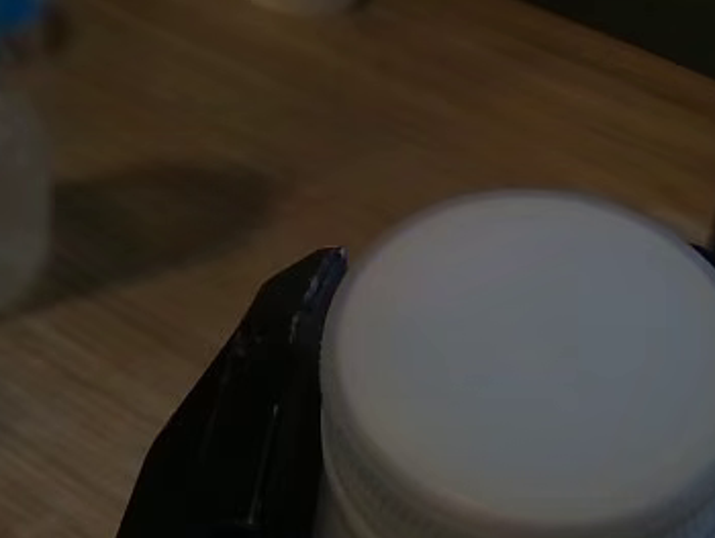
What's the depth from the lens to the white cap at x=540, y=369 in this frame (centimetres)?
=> 6.5 cm
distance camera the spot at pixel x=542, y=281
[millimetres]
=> 70 mm
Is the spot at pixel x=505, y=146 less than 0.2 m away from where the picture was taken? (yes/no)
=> No
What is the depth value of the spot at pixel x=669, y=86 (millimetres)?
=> 514 mm
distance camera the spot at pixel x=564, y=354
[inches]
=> 2.6 in
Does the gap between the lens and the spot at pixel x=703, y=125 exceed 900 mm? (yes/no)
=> No
